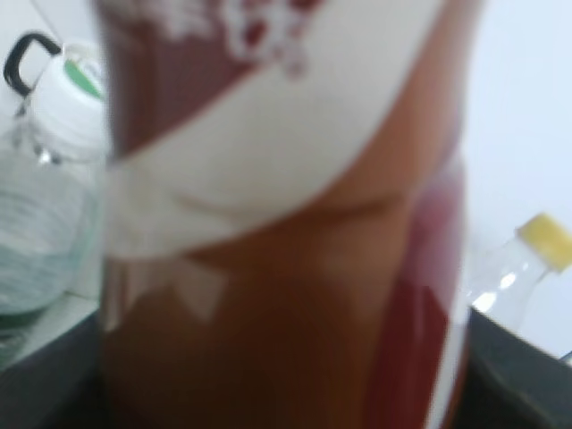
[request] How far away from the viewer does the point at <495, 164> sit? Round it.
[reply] I'd say 37cm.
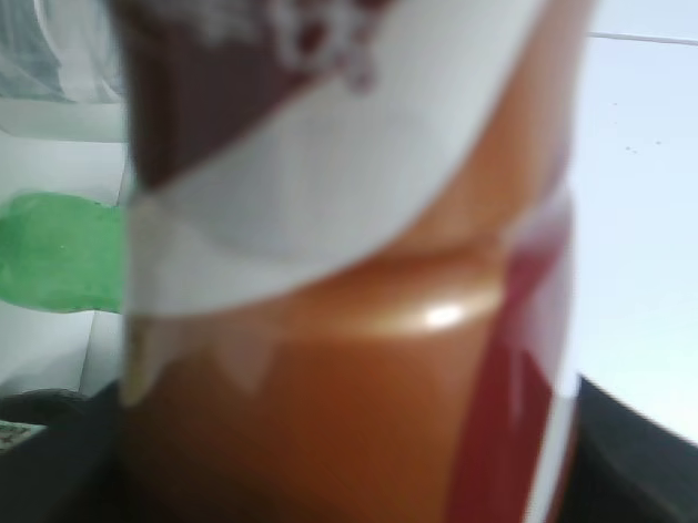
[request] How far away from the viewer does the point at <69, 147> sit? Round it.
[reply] I'd say 31cm.
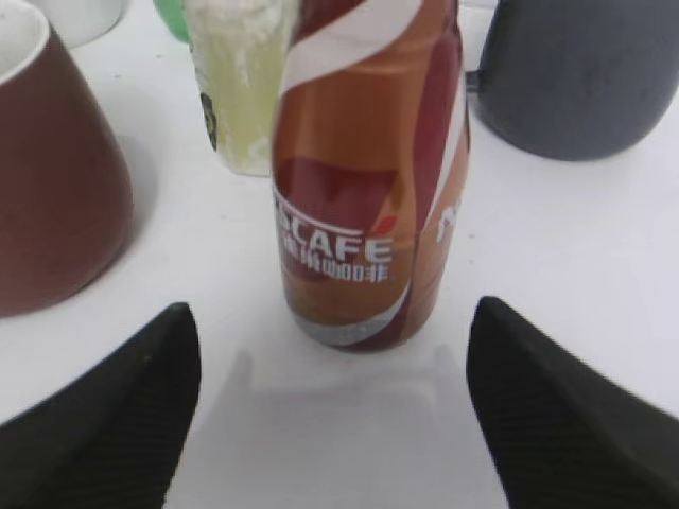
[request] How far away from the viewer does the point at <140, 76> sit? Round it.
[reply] I'd say 30cm.
